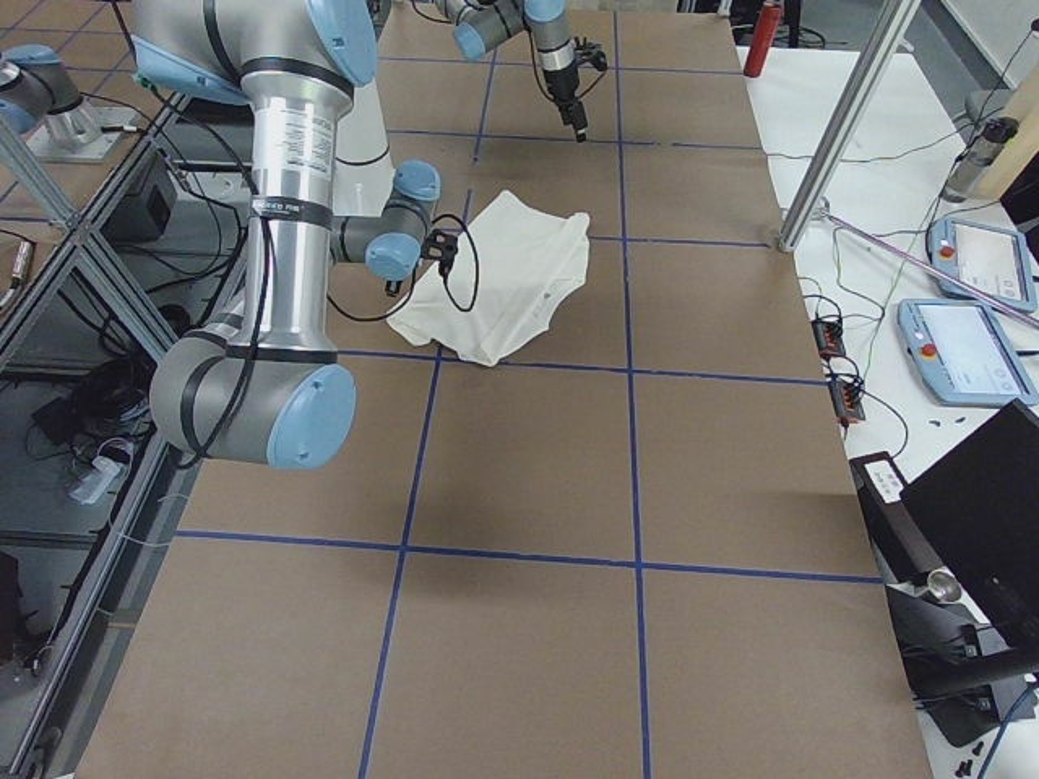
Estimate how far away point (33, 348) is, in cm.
216.4
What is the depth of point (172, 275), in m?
2.385
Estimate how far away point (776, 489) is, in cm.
108.5
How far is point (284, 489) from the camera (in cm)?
108.2
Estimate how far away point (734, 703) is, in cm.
88.6
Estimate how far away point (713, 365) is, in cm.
124.0
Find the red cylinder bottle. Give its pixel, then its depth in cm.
(757, 55), 205.5 cm
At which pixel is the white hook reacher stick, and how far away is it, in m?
(825, 210), 1.654 m
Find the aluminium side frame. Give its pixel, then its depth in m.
(140, 557), 1.855 m
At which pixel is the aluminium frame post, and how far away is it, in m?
(892, 26), 1.020 m
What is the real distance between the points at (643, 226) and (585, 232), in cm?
15.8
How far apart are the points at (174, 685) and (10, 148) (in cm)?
123.1
